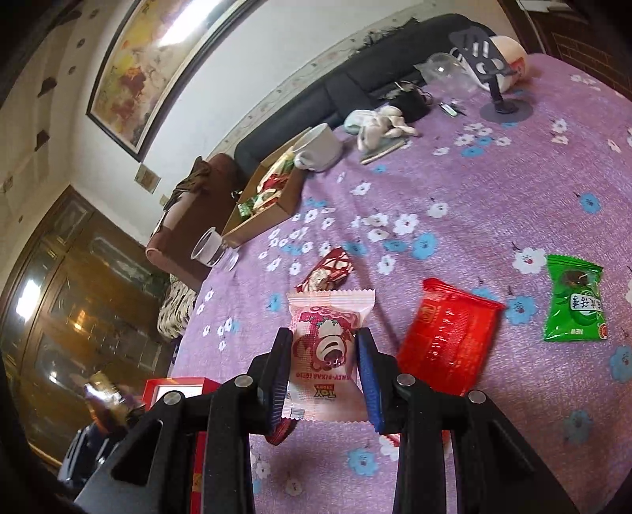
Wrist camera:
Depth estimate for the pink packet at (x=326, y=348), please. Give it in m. 0.109
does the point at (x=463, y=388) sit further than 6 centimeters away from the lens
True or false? True.
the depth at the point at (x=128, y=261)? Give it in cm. 248.4
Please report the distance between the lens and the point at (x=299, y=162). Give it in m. 0.383
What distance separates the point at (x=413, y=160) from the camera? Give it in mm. 266
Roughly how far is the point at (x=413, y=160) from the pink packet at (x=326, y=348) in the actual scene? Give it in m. 0.260
